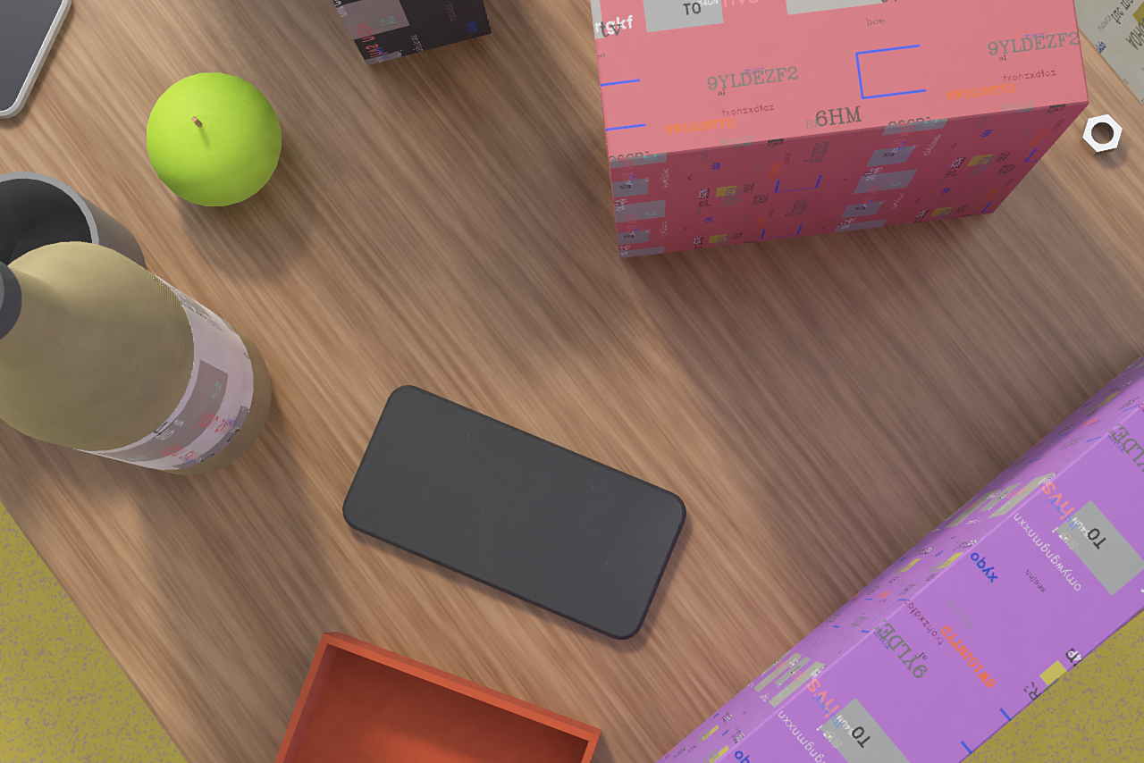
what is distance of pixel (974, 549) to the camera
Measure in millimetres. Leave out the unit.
670
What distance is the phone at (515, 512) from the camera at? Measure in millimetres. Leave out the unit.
869
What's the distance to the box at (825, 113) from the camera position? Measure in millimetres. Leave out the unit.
688
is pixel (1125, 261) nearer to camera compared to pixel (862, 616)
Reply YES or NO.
NO
